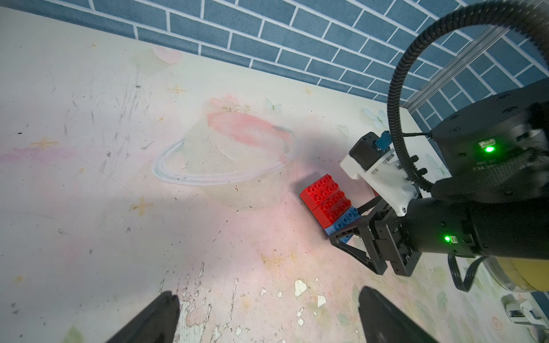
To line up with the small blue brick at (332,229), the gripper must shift right.
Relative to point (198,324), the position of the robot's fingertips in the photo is higher.
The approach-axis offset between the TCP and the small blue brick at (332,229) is 6.5 inches.
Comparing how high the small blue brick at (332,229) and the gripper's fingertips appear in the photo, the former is higher.
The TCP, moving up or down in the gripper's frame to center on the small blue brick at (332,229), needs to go 3.9 inches down.
